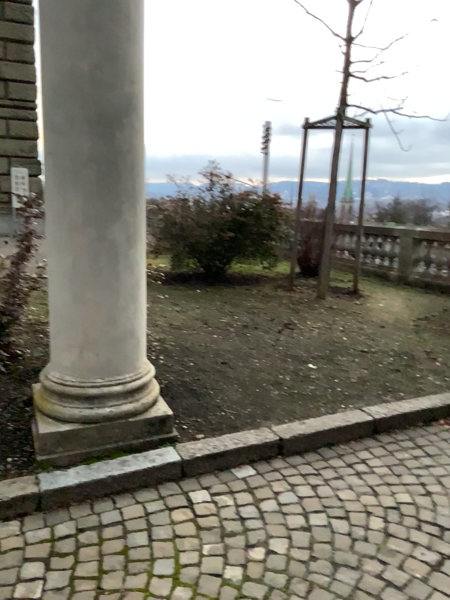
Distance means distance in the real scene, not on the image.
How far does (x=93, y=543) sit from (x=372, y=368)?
103 inches

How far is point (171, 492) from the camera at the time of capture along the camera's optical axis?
8.10 feet

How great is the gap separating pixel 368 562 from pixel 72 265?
6.30 ft

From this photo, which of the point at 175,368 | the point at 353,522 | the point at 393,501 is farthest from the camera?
the point at 175,368

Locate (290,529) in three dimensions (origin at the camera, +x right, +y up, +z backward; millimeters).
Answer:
(299, -1060, -2223)

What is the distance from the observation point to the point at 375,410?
320 centimetres

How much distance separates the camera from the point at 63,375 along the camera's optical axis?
8.68 ft

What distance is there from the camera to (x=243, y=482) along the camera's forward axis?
2568 mm

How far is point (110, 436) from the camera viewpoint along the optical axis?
264 cm

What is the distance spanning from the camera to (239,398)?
335cm

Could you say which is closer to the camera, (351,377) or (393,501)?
(393,501)

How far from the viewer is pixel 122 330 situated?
8.91 feet

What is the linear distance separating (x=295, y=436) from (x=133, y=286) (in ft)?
4.22

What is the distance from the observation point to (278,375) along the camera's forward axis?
3756mm

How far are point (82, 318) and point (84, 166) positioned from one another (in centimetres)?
78

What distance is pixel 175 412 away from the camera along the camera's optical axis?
10.2 feet

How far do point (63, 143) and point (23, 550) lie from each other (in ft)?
6.04

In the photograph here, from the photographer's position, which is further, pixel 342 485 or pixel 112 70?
pixel 342 485

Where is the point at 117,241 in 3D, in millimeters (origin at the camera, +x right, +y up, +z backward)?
(-562, 273, -2604)

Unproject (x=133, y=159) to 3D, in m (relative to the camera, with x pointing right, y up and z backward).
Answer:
(-0.47, 0.70, -2.59)

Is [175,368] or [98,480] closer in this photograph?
[98,480]

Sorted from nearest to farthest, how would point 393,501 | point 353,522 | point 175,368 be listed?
1. point 353,522
2. point 393,501
3. point 175,368

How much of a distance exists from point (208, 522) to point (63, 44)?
2.32 m
